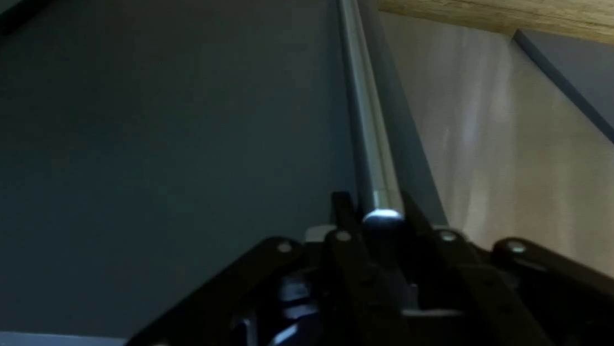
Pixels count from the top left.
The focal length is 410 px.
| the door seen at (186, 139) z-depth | 8.3 in. |
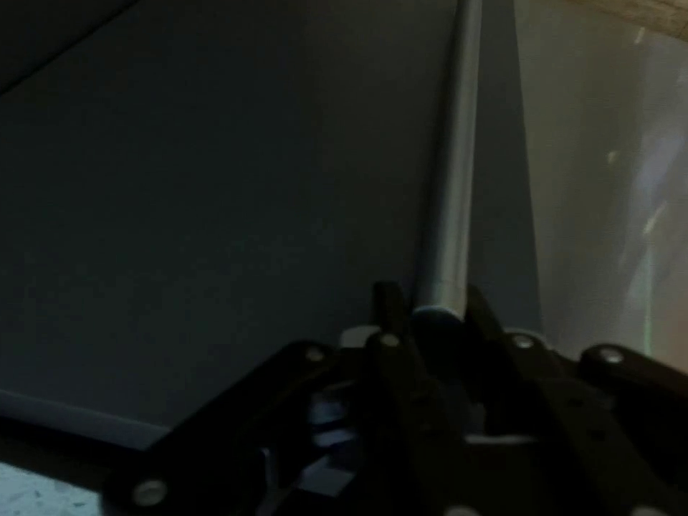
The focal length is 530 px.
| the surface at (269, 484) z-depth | 4.0 in. |
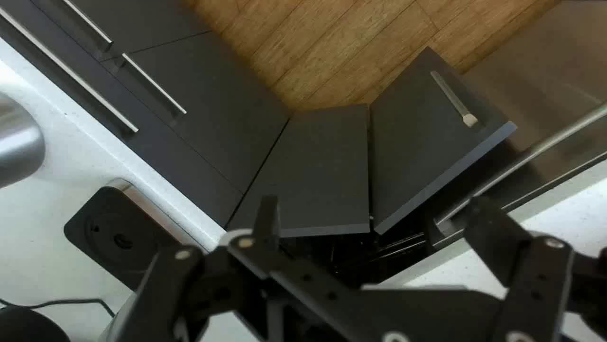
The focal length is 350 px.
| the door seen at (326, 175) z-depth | 32.6 in. |
